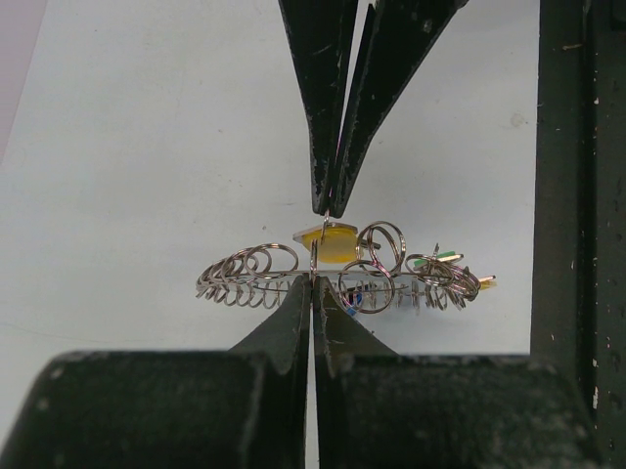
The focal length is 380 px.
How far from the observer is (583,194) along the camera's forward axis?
0.309 meters

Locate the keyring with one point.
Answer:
(285, 278)

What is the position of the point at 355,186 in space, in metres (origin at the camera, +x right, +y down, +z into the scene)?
(0.038, -0.050, 0.374)

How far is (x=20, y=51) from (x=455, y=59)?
636mm

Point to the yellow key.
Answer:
(328, 242)

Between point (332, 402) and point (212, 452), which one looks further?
point (332, 402)

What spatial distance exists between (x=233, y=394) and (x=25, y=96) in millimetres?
740

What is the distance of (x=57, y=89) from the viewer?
561 millimetres

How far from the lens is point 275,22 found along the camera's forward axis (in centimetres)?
45.0

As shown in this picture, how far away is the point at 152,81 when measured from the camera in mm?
499

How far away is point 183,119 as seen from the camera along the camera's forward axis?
0.468 metres

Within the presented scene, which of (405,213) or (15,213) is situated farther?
(15,213)

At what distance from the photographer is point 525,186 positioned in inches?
12.70

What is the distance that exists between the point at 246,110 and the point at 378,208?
19.7cm

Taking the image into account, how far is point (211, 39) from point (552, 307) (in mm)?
477

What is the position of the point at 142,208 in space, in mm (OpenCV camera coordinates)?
(-211, -35, 461)

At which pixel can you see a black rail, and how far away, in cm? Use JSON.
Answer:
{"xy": [572, 195], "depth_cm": 31.1}

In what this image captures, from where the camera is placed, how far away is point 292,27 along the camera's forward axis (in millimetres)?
94

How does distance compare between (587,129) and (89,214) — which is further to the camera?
(89,214)

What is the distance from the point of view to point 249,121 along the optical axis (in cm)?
43.3
